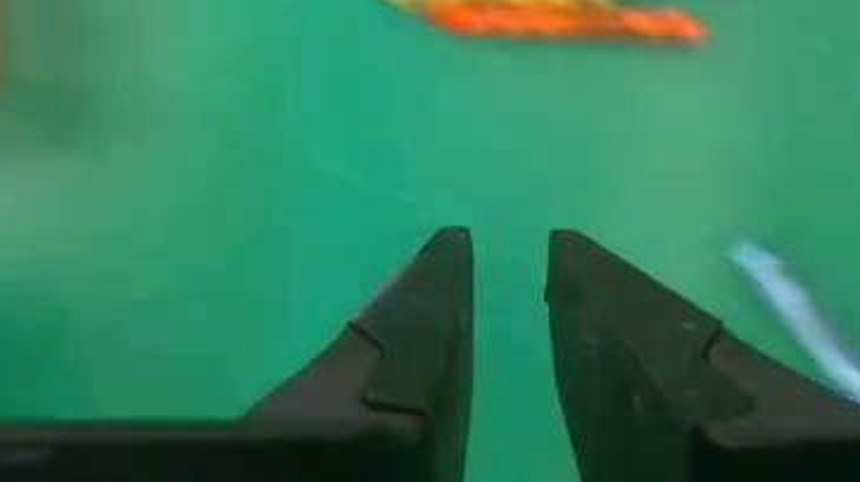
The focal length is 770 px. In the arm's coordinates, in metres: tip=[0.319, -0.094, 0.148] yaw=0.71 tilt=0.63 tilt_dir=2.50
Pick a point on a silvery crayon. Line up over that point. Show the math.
Silvery crayon: at (816, 328)
Spot straight below the gripper: (545, 304)
Gap right in the image ≈ 0.083 m
Gap up in the image ≈ -0.008 m
Image right, in the arm's axes = (cos(yaw), sin(yaw)) = (cos(0.71), sin(0.71)) = (0.758, 0.652)
Image up, in the arm's axes = (-sin(yaw), cos(yaw)) = (-0.652, 0.758)
Move = gap right * image right + gap up * image up = 0.083 * (0.758, 0.652) + (-0.008) * (-0.652, 0.758) = (0.068, 0.048) m
Target = tip + move = (0.319, -0.094) + (0.068, 0.048) = (0.387, -0.046) m
Length of the move = sqrt(0.068^2 + 0.048^2) = 0.083 m
Already lined up (within 0.02 m)? 0.083 >= 0.02, so no
